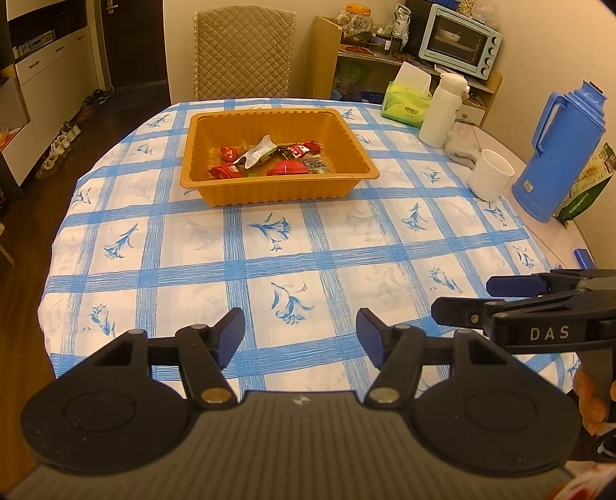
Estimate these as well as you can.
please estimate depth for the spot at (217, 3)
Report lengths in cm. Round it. 94 cm
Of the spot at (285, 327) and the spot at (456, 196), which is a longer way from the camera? the spot at (456, 196)
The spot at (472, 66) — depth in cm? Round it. 104 cm
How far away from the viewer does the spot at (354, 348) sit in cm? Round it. 30 cm
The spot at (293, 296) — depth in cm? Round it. 33 cm
